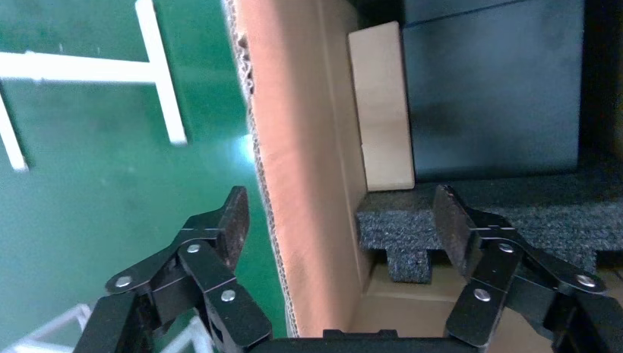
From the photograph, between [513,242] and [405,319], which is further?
[405,319]

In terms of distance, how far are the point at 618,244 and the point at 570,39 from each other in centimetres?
18.9

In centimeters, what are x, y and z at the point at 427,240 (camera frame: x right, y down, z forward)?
(11.7, 6.5, 33.0)

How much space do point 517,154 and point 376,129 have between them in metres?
0.15

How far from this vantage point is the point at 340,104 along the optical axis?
333mm

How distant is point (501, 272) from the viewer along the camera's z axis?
0.10 metres

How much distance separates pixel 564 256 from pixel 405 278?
0.15 metres

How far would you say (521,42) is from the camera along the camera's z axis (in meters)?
0.32

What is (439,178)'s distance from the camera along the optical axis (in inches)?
15.17

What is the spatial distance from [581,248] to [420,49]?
0.24 meters

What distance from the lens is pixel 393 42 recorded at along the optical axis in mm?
345

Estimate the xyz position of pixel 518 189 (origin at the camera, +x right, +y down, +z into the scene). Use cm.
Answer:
(20.6, 1.3, 32.5)

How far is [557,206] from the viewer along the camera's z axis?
27.1 cm

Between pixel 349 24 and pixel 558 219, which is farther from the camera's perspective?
pixel 349 24

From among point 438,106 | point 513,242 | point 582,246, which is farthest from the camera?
point 438,106

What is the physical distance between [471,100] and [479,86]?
0.02 metres

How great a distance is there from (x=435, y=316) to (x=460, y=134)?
0.19 metres

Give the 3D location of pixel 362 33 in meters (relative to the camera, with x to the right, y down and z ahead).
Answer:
(0.054, -0.153, 0.353)

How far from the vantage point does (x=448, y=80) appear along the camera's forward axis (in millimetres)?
347

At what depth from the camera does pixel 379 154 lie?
38.9cm

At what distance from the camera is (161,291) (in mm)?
98

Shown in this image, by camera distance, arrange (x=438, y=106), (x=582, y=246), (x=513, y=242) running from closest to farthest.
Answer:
(x=513, y=242) → (x=582, y=246) → (x=438, y=106)
